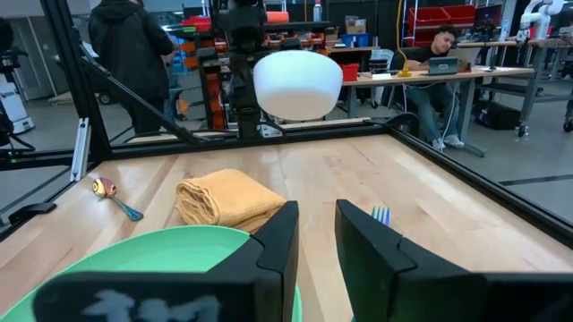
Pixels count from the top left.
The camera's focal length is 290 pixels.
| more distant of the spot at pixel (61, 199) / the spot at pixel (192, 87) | spot at pixel (192, 87) |
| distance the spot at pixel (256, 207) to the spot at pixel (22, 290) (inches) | 10.8 |
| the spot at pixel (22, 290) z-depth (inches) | 12.4 |
